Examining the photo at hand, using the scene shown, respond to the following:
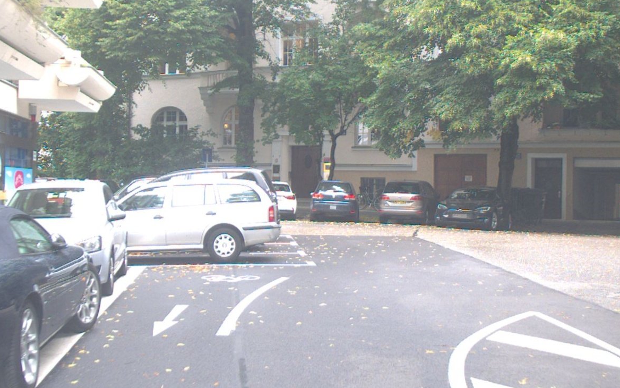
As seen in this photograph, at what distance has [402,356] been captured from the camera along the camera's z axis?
7.37 m

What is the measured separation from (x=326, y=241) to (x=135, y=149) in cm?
1889

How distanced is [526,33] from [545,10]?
1.89 metres

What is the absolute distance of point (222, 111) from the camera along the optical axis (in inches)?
1761

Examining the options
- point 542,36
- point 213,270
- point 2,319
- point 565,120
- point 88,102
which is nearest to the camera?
point 2,319

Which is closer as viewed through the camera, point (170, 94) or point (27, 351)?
point (27, 351)

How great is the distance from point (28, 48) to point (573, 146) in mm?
28140

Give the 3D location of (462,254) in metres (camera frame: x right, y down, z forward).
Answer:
(3.04, 1.15, 17.30)

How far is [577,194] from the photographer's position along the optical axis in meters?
39.0

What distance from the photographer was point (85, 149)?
4039cm

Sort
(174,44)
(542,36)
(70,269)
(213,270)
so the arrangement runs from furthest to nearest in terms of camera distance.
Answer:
(174,44), (542,36), (213,270), (70,269)

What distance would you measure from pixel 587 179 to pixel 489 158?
277 inches

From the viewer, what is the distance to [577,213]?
128 feet

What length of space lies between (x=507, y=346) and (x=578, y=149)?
1226 inches

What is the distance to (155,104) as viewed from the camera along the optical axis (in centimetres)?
4638

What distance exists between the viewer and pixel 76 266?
7.15 metres

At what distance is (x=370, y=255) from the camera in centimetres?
1692

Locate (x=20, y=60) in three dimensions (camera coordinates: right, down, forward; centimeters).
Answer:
(-488, -215, 1422)

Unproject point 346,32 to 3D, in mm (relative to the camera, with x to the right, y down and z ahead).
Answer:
(1479, -6241, 34741)

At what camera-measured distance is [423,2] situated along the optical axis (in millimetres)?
28175

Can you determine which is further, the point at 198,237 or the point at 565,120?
the point at 565,120

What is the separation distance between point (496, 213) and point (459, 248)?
35.2ft

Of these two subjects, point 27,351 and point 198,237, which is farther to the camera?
point 198,237
